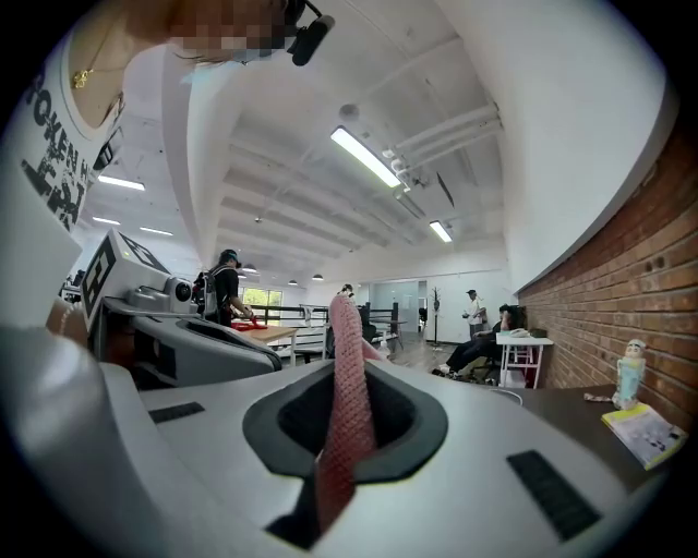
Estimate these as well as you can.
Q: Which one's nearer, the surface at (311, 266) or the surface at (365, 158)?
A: the surface at (365, 158)
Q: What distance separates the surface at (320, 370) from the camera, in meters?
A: 0.08 m
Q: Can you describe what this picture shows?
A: It is a fisheye view of a large white room with a brick wall on the right, several people around, and a pinkish-red textured piece rising in front of the camera.
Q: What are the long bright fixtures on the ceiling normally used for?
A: Lighting the room
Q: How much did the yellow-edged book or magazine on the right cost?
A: I can't tell its price from the photo.
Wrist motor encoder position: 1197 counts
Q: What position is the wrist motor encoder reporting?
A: 1197 counts
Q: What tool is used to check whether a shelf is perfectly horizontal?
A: A spirit level
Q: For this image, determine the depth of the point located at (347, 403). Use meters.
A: 0.07 m
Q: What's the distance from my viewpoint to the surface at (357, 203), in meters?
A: 3.44 m
